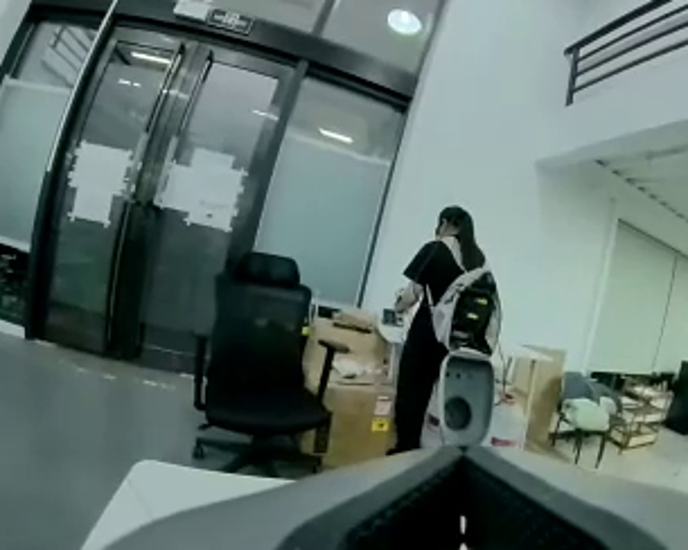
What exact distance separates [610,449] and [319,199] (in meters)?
3.661

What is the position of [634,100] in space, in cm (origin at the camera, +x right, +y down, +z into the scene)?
(182.5, -123.6, 156.0)

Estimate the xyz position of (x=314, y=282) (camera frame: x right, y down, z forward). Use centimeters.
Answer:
(-23.1, 6.1, 276.5)

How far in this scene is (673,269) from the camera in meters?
3.036

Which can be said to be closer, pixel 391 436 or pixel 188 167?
pixel 391 436

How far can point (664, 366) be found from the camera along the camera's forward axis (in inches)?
123.14

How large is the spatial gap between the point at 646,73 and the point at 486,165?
140.8 centimetres

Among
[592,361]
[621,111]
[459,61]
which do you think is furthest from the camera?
[592,361]

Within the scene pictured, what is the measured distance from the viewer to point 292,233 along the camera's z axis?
272.6cm

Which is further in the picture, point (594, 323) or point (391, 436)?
point (594, 323)

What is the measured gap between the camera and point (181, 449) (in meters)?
1.773

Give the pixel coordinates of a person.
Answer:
(420, 325)

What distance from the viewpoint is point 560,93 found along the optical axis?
2531 mm

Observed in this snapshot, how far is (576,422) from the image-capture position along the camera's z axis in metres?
2.303

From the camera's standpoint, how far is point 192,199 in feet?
8.528

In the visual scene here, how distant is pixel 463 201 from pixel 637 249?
2.434 meters

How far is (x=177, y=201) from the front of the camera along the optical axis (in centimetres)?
258.5

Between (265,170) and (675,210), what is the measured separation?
14.295 ft
